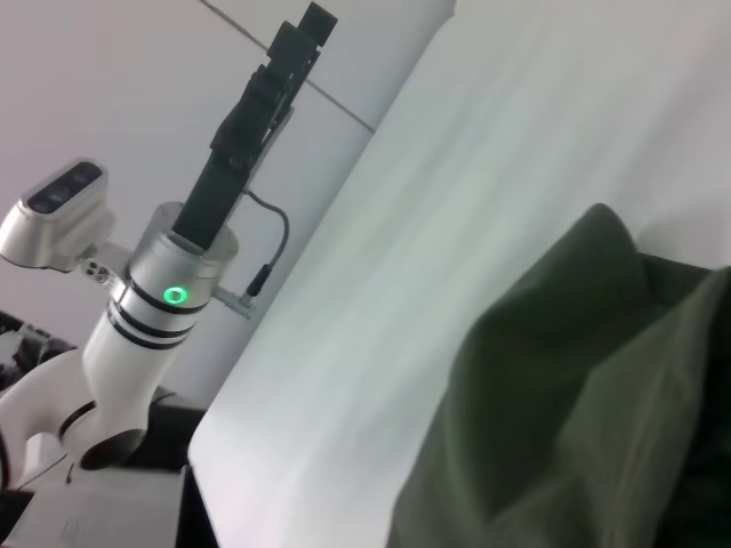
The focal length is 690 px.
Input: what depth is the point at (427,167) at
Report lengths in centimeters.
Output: about 66.8 centimeters
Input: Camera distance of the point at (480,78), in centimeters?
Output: about 67.2 centimeters
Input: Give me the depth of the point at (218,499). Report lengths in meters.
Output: about 0.675 meters
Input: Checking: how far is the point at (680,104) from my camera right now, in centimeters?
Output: about 41.4 centimeters
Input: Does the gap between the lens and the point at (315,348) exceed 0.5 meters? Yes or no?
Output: yes
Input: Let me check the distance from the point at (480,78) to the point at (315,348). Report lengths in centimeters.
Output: about 30.6 centimeters
